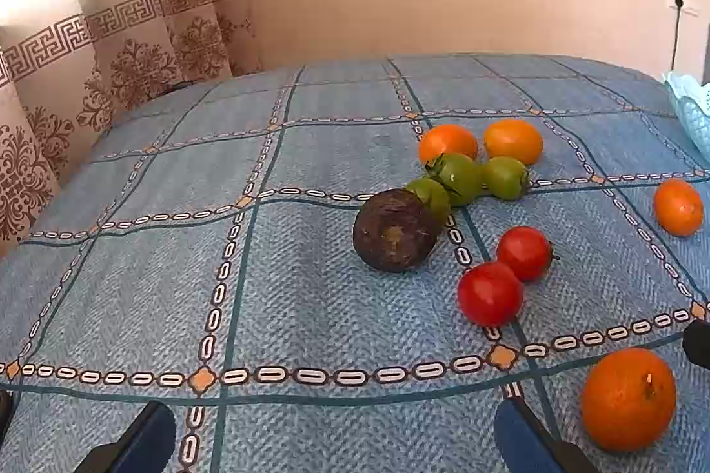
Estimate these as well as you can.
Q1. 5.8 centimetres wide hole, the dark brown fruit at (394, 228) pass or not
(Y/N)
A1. Y

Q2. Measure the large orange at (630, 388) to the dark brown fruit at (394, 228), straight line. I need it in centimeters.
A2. 12.3 centimetres

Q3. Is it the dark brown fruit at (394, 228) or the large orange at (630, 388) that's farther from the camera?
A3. the dark brown fruit

